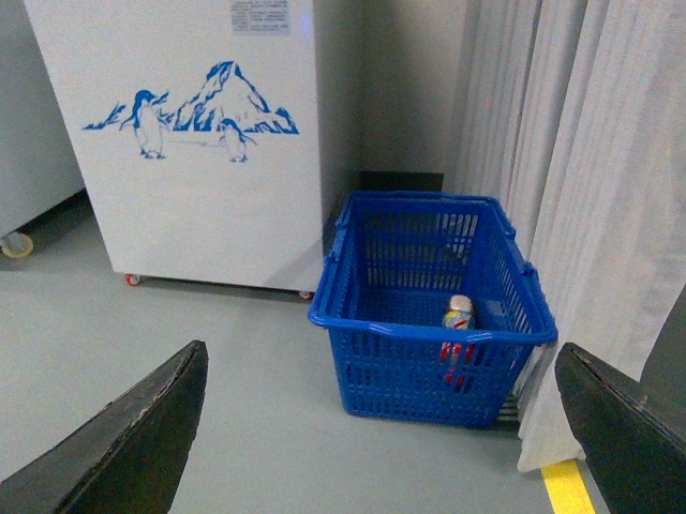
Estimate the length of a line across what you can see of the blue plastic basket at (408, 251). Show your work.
Physical size ≈ 32.2 cm
Edge pixels: (315, 297), (553, 318)
Size in pixels = √((553 - 315)² + (318 - 297)²) = 239 px
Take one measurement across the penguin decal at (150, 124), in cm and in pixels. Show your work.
Physical size ≈ 8.5 cm
Edge pixels: (123, 121), (168, 126)
Size in pixels = √((168 - 123)² + (126 - 121)²) = 45 px
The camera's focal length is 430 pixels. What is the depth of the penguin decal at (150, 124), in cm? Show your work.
Depth = focal length × physical size / size in pixels = 430 × 8.5 / 45 = 81.2 cm
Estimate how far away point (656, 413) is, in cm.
7.4
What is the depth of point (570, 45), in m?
0.517
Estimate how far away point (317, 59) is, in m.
0.679
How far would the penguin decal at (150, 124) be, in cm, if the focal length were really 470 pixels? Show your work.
Depth = focal length × physical size / size in pixels = 470 × 8.5 / 45 = 88.8 cm
